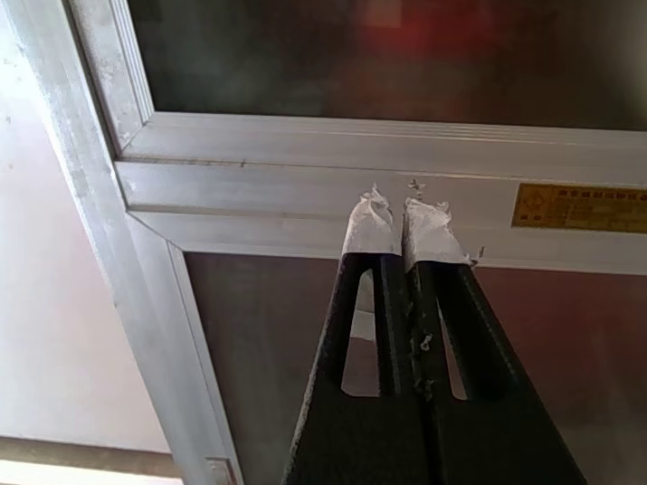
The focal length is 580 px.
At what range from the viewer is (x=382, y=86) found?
34.3 cm

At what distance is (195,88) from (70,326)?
2.073 ft

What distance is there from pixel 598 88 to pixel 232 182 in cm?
23.1

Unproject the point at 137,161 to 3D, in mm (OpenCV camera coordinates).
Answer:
(-123, -54, 396)

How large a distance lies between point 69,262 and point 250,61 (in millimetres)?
549

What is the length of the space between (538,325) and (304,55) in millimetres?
261

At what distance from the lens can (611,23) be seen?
0.303m

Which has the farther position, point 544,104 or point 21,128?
point 21,128

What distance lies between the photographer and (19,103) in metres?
0.641

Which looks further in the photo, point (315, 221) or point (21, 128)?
point (21, 128)

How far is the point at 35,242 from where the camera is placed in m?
0.776

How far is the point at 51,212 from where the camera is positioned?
0.736m

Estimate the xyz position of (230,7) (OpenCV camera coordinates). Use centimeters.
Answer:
(-5.1, -13.0, 32.6)

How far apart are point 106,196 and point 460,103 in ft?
0.821

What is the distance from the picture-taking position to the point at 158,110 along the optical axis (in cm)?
37.4

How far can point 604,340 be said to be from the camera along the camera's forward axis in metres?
0.436

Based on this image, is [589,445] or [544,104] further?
[589,445]

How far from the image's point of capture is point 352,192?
0.382 m

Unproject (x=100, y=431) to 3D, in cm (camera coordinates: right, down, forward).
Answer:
(-39.6, 33.6, 106.3)

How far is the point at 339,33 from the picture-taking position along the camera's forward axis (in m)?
0.328

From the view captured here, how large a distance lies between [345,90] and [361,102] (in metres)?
0.012
